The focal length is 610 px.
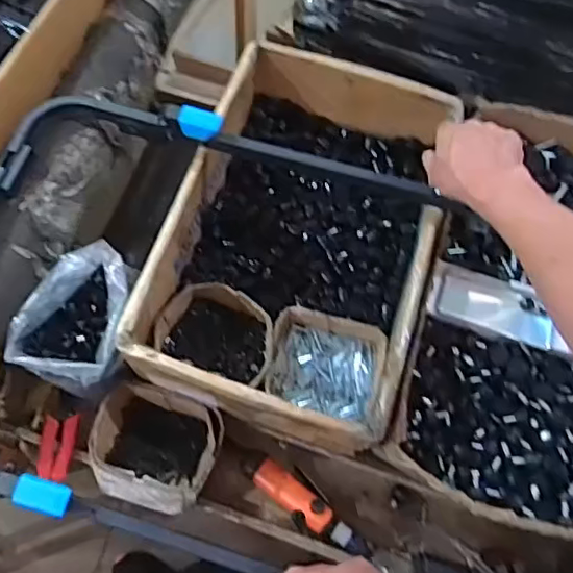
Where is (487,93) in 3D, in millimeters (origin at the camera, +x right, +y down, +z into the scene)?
(590, -577, 1768)

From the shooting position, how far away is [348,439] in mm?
751

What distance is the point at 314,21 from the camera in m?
1.84

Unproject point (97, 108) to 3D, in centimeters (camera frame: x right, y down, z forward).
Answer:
(-26.6, -25.1, 81.8)

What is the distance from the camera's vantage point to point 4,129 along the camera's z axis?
81.6 cm

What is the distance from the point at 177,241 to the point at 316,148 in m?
0.31

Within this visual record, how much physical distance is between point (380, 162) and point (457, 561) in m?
0.61

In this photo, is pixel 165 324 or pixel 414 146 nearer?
pixel 165 324

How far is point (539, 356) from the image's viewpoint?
0.88 metres

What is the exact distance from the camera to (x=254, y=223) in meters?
0.97

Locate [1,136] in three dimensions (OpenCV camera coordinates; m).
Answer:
(-0.397, -0.210, 0.809)

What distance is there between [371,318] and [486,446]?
0.734 feet

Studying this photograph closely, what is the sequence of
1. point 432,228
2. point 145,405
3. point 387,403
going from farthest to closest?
point 145,405 > point 432,228 > point 387,403

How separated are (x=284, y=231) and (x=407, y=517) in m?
0.45

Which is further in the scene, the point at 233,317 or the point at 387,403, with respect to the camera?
the point at 233,317

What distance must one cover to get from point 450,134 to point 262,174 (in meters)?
0.40

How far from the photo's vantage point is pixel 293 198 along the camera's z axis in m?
1.00

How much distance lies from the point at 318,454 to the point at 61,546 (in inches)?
33.36

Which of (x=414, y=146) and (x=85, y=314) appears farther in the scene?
(x=414, y=146)

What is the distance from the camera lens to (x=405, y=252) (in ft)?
3.03

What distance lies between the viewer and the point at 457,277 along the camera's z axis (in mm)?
901

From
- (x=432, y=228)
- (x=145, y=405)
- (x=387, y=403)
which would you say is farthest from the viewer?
(x=145, y=405)

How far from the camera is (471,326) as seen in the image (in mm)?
883
